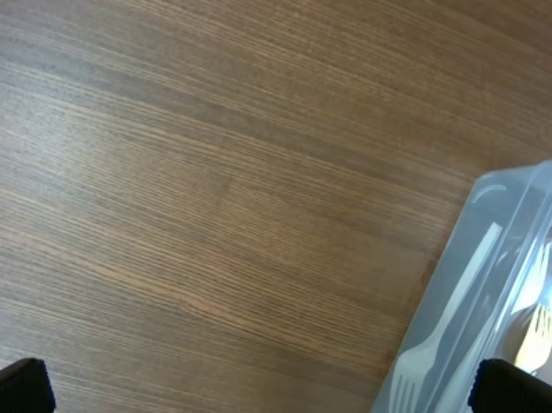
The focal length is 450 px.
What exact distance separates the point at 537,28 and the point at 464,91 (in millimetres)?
79

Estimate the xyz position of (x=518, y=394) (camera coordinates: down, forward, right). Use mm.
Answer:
(34, 80, 43)

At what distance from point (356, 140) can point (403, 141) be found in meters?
0.037

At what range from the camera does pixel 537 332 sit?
35.3 cm

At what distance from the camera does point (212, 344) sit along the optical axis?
12.56 inches

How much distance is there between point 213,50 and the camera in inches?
12.33

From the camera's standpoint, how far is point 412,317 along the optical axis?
344mm

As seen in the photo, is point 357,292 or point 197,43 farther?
point 357,292

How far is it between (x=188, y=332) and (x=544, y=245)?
282 mm

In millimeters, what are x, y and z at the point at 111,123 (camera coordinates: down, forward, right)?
(-56, 303, -111)

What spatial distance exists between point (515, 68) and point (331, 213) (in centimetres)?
18.4

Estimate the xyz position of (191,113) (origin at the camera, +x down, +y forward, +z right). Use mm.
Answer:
(-64, 312, -59)

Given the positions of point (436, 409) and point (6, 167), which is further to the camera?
point (436, 409)

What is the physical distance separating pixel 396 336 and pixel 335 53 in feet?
0.710

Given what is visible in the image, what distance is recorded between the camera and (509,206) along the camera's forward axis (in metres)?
0.356

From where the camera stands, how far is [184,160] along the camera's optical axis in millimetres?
312

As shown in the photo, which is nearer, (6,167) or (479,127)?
(6,167)

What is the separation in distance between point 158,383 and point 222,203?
0.136m

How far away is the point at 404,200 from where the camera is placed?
1.116 feet

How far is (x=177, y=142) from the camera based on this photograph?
0.311m

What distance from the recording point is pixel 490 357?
36.0 centimetres
